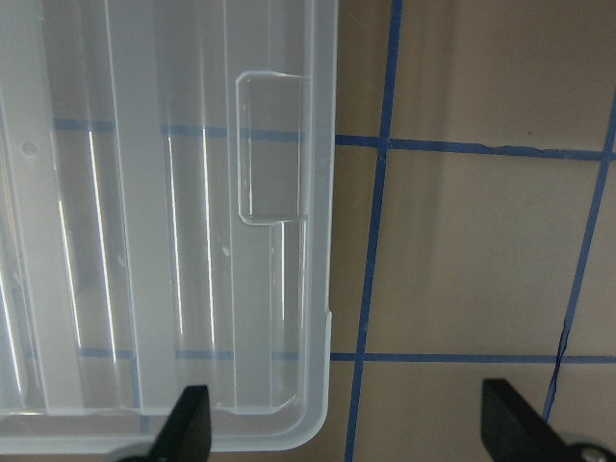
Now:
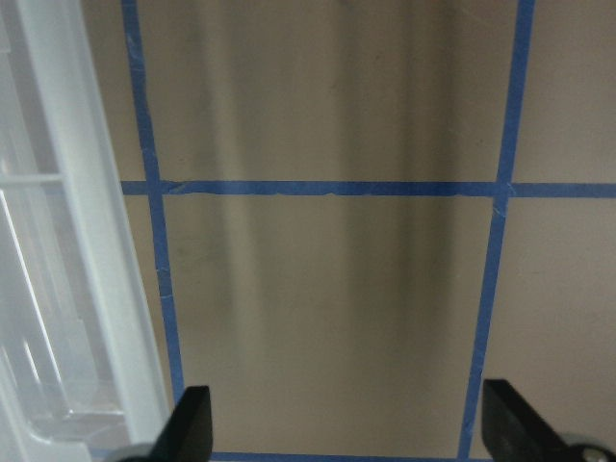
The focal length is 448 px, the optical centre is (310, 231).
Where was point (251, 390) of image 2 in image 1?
[201, 295]
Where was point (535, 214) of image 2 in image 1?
[405, 161]
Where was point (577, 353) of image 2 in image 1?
[438, 267]
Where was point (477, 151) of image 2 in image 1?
[366, 115]
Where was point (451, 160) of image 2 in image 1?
[349, 120]
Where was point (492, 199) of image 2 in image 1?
[376, 150]
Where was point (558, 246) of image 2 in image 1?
[421, 186]
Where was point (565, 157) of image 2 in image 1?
[423, 123]
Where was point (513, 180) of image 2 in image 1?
[390, 137]
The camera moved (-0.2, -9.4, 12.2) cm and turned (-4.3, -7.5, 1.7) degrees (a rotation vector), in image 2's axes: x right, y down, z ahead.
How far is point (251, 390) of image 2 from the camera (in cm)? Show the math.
Same point in image 1: (201, 295)
Lens distortion: small
Without the rotation = (201, 295) rotated by (4.3, 7.5, -1.7) degrees = (264, 262)
Parallax in y = 262 - 390 = -128 px
Pixels from centre = 262 - 231 = 31 px
Depth = (focal length * move down - pixels from centre * move ahead) / parallax = (448 * (-9.4) - 31 * 12.2) / (-128) = (-4211.2 - 378.2) / (-128) = -4589.4 / (-128) = 35.9 cm
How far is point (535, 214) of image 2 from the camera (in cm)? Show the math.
Same point in image 1: (405, 161)
Lens distortion: small
Without the rotation = (405, 161) rotated by (4.3, 7.5, -1.7) degrees = (468, 119)
Parallax in y = 119 - 214 = -95 px
Pixels from centre = 119 - 231 = -112 px
Depth = (focal length * move down - pixels from centre * move ahead) / parallax = (448 * (-9.4) - (-112) * 12.2) / (-95) = (-4211.2 - (-1366.4)) / (-95) = -2844.8 / (-95) = 29.9 cm
